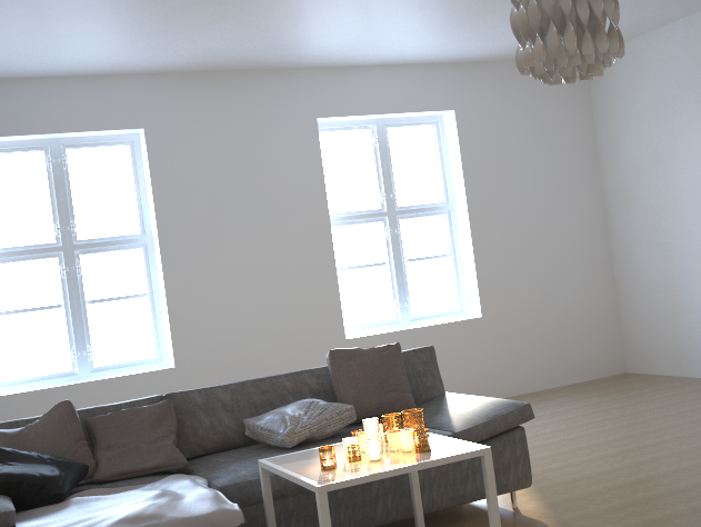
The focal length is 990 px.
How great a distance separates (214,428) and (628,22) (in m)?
4.53

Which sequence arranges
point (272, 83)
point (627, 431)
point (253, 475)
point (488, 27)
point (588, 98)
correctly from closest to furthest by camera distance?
point (253, 475) < point (627, 431) < point (488, 27) < point (272, 83) < point (588, 98)

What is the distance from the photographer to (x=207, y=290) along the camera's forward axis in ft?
23.7

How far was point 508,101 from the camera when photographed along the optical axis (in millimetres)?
8227

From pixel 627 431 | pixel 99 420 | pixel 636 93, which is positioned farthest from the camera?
pixel 636 93

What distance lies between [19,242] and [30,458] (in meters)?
3.15

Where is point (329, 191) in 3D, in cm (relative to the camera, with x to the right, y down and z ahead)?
(-17, -57, 787)

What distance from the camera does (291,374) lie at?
5.07 m

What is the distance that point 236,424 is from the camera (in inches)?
191

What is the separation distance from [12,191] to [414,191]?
3090 millimetres

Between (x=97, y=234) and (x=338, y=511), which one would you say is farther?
(x=97, y=234)

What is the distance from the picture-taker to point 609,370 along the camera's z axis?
8452 mm

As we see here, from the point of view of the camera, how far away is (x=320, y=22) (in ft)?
20.5

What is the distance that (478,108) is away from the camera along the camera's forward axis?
812 centimetres

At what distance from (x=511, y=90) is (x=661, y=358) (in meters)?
2.57

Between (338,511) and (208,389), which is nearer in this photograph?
(338,511)

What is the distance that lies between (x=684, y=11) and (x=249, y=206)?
354 centimetres

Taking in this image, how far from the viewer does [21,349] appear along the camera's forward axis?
698 cm

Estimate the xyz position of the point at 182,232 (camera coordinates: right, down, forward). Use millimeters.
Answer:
(-1200, -220, 7174)

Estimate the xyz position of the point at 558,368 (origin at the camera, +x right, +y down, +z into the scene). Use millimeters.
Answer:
(1762, 891, 8267)

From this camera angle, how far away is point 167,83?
7.19m

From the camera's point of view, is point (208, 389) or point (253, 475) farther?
point (208, 389)

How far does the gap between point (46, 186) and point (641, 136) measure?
4642 millimetres
